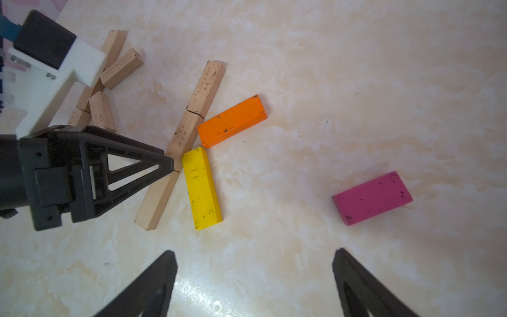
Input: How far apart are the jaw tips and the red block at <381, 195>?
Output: 14.2 centimeters.
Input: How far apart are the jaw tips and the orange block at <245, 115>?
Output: 16.2 centimeters.
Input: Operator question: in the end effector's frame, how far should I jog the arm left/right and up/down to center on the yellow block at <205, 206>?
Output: Left: 5.5 centimeters; down: 5.0 centimeters.
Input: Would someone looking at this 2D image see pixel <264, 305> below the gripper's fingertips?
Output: Yes.
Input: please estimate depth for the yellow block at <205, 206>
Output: 20.7 centimeters.
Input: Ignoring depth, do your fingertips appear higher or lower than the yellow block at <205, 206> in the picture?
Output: Lower.
